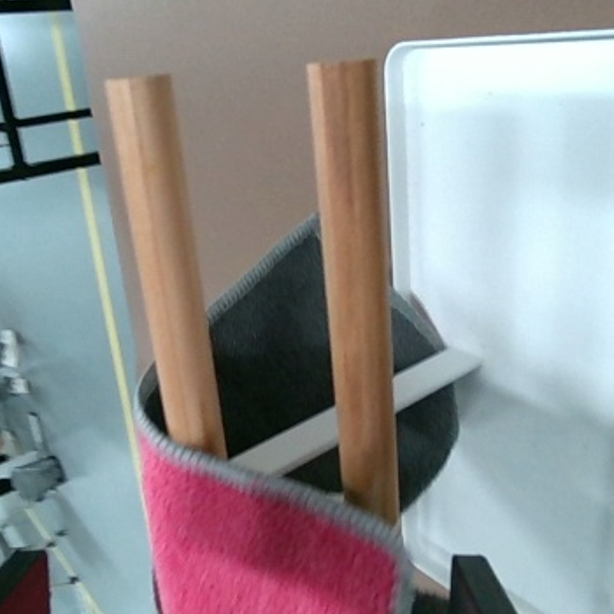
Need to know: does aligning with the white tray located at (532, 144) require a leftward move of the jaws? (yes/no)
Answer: no
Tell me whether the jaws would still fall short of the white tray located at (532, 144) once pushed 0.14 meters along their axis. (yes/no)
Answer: no
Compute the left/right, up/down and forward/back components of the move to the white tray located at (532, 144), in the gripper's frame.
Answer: 0.087 meters right / 0.110 meters up / 0.066 meters forward
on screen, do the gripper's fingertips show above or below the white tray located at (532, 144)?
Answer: below
